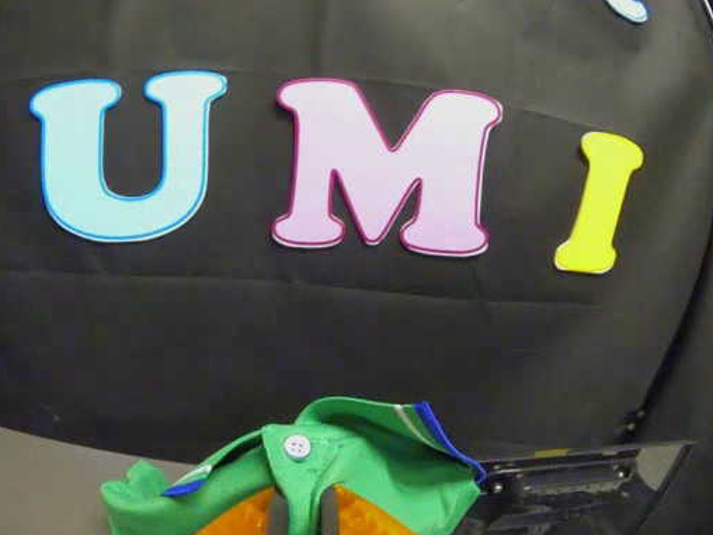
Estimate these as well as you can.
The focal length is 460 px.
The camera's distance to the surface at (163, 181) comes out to 67 cm.
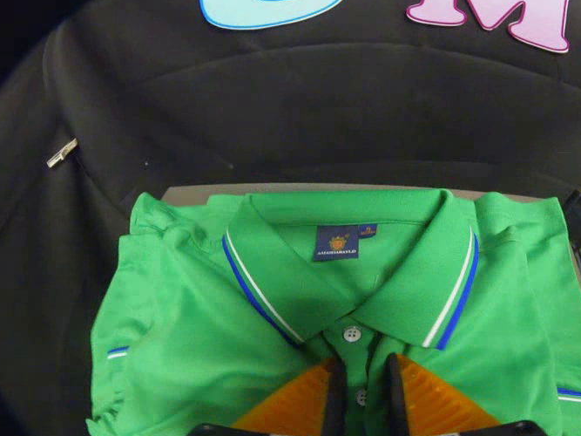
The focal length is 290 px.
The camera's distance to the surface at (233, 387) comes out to 12 cm.
